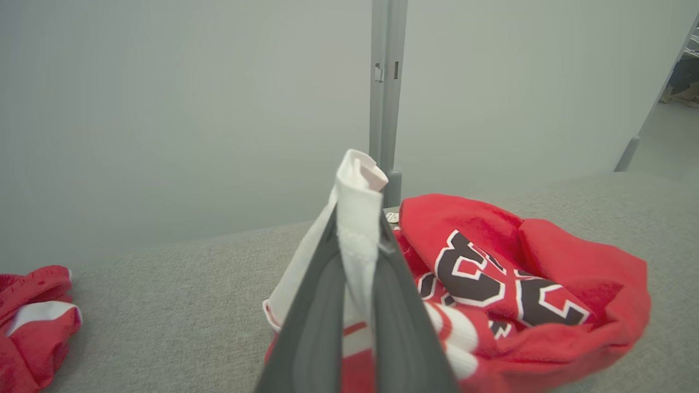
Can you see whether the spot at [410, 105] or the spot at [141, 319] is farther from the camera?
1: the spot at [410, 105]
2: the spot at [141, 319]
1: the spot at [410, 105]
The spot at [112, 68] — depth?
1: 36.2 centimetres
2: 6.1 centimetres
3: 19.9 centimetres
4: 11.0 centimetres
1: 36.2 centimetres
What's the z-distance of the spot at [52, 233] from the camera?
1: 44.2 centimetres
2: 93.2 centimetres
1: 44.2 centimetres
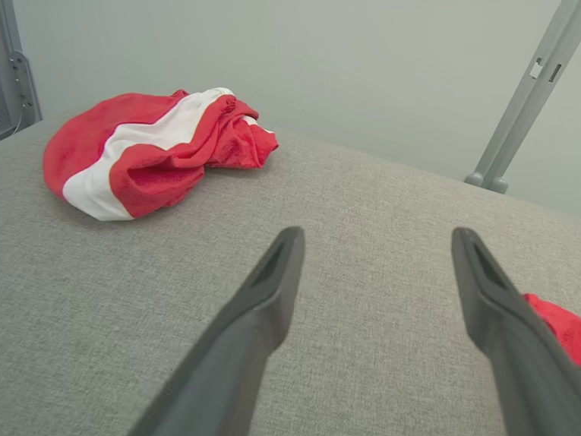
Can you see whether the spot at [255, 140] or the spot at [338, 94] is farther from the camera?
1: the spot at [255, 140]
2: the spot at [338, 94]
2: the spot at [338, 94]
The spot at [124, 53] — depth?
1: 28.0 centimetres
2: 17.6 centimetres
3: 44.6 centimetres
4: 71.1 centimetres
4: 71.1 centimetres
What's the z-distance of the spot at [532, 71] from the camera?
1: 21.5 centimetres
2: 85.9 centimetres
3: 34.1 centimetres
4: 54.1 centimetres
4: 54.1 centimetres
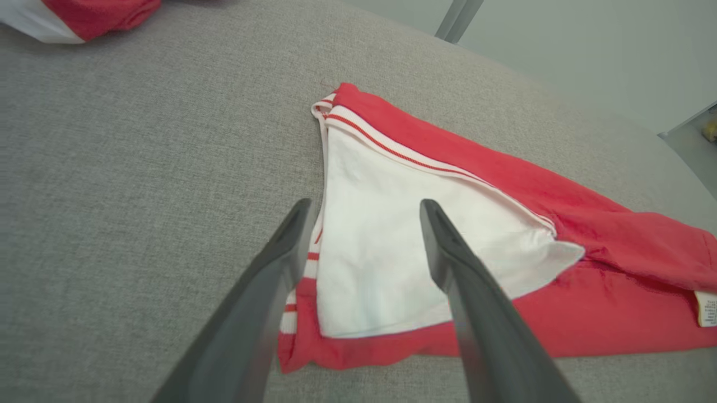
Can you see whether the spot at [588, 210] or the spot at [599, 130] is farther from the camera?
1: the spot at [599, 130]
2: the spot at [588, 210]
1: the spot at [599, 130]
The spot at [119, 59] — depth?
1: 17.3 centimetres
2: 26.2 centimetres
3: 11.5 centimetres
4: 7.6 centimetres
1: 17.3 centimetres
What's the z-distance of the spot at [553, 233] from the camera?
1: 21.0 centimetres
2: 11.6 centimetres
1: 21.0 centimetres
